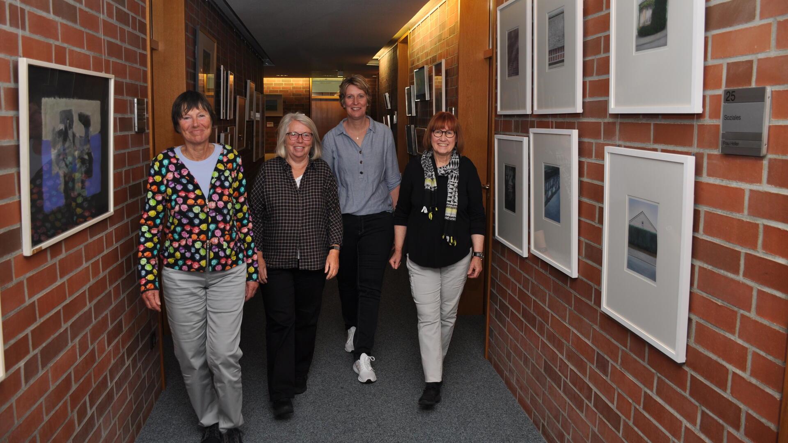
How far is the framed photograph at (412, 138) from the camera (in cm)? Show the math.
Edge pixels: (410, 124), (413, 155)
Physical size: about 39.1 cm
Apparent size = sqrt((413 - 410)^2 + (155 - 124)^2) = 31 px
Focal length: about 620 px
Distance from the camera = focal length * physical size / apparent size = 620 * 39.1 / 31 = 782.0 cm
